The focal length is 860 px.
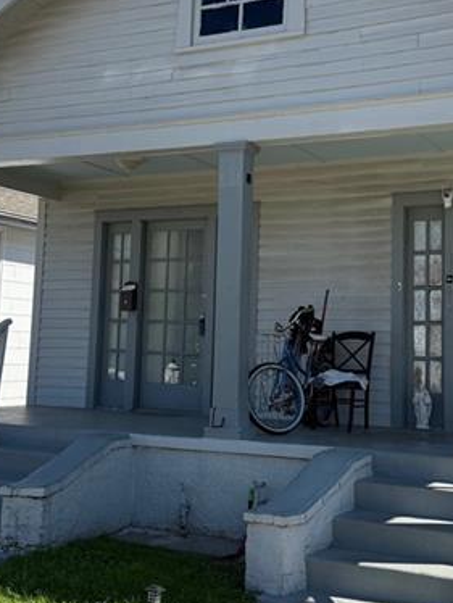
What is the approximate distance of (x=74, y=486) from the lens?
6.46 meters

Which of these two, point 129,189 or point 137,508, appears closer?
point 137,508

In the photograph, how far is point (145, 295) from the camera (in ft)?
32.0

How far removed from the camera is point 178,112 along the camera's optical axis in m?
7.15

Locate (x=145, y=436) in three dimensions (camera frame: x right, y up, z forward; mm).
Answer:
(-642, -1077, 7076)

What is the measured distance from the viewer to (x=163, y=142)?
23.6ft

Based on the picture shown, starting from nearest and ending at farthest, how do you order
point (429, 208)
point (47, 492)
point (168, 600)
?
point (168, 600)
point (47, 492)
point (429, 208)

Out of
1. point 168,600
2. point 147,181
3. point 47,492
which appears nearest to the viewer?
point 168,600

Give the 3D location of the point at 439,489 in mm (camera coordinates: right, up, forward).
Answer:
(1396, -1229, 5643)

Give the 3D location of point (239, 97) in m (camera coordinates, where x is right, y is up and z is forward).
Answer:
(0.10, 1.65, 6.88)

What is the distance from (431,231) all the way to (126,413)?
3.76 metres

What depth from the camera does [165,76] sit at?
7275mm

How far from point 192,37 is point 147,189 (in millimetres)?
2774

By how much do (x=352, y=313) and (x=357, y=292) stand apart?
0.21 meters

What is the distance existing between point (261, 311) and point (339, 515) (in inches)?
140

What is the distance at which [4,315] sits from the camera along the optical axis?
13436mm

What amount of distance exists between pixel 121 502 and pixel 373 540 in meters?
2.35

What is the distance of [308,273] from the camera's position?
879 cm

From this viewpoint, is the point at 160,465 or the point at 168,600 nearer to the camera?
the point at 168,600

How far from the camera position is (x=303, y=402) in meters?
7.39

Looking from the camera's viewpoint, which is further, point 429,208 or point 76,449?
point 429,208

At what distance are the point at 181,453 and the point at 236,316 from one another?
3.97 feet

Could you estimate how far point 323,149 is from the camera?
308 inches
